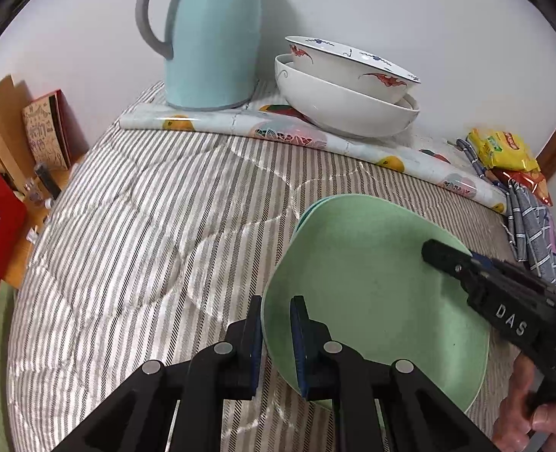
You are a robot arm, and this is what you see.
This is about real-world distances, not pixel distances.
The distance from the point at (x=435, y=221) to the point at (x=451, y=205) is 6 cm.
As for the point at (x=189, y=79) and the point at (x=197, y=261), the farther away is the point at (x=189, y=79).
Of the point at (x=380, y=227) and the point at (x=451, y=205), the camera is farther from the point at (x=451, y=205).
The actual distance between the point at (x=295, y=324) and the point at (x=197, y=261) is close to 10 cm.
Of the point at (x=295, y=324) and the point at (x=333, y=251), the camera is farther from the point at (x=333, y=251).
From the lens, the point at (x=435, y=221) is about 23 cm away.
